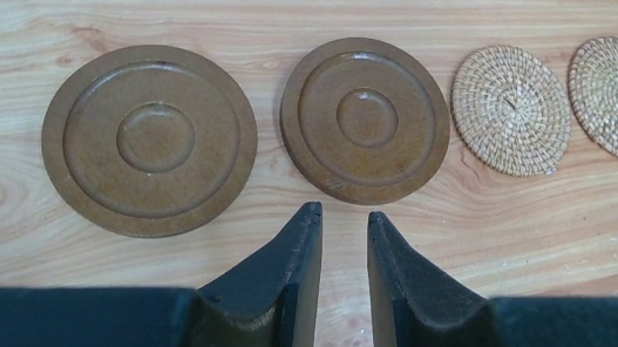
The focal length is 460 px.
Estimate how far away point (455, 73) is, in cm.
32.8
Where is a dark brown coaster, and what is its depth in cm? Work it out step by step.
Location: (149, 140)
Edge pixels: (42, 141), (256, 141)
Size in the image = 256 − 42 = 214 px
Physical size ≈ 10.9 cm
Distance from the camera = focal length × physical size / size in the image = 460 × 10.9 / 214 = 23.4 cm
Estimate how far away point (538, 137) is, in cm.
32.6
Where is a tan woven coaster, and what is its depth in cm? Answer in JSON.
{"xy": [509, 103], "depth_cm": 32.7}
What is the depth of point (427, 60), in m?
0.325
